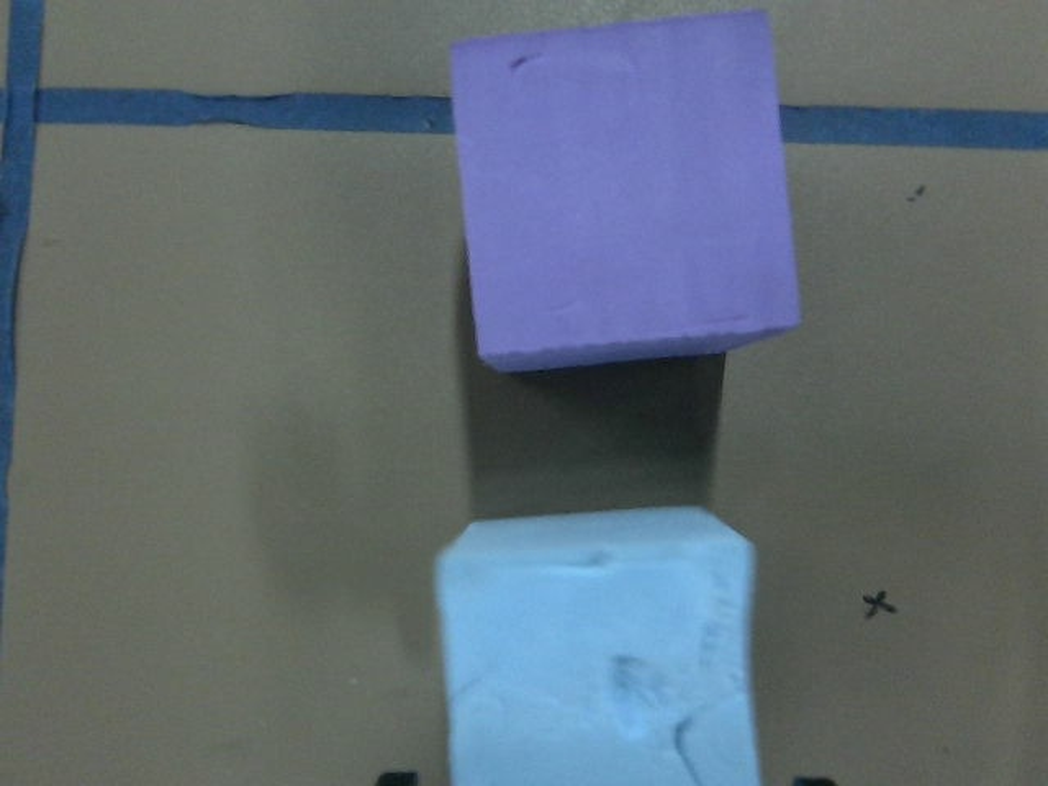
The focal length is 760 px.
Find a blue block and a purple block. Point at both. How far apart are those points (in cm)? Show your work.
Blue block: pixel (598, 647), depth ≈ 13.7 cm
Purple block: pixel (623, 187), depth ≈ 13.8 cm
Offset in the image plane ≈ 8.4 cm
Depth offset = 13.8 - 13.7 = 0.1 cm
Distance = √(offset in the image plane² + depth offset²) = √(8.4² + 0.1²) = 8.4 cm
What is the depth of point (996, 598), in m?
0.19
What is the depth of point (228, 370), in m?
0.20
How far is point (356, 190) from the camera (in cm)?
20.1
